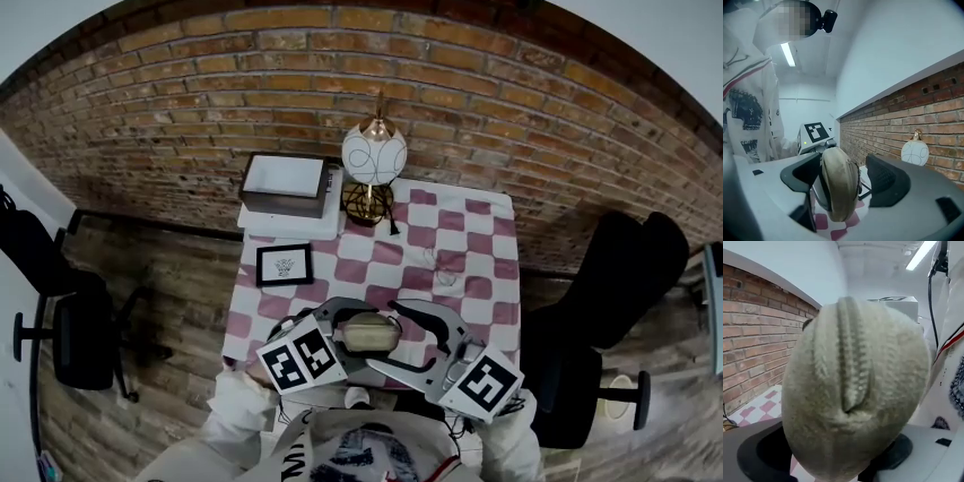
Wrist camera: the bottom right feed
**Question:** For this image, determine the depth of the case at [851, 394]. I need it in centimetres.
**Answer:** 5.5 cm

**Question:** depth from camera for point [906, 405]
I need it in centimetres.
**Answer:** 5.6 cm

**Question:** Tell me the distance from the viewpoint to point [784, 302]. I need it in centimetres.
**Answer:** 59.1 cm

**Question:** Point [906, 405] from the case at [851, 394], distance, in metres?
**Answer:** 0.037 m

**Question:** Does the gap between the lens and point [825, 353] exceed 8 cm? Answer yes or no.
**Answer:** no

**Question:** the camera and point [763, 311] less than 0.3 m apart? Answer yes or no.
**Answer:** no

